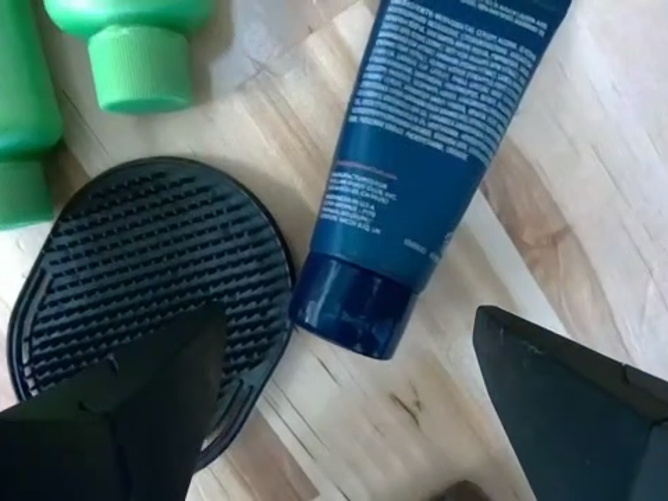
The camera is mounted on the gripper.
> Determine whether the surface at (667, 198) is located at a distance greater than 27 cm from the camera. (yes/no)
no
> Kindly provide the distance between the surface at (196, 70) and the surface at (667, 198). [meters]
0.136 m
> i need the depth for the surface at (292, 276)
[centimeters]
12.8 cm
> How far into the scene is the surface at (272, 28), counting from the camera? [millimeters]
122 mm
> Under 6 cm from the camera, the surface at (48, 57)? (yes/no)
no
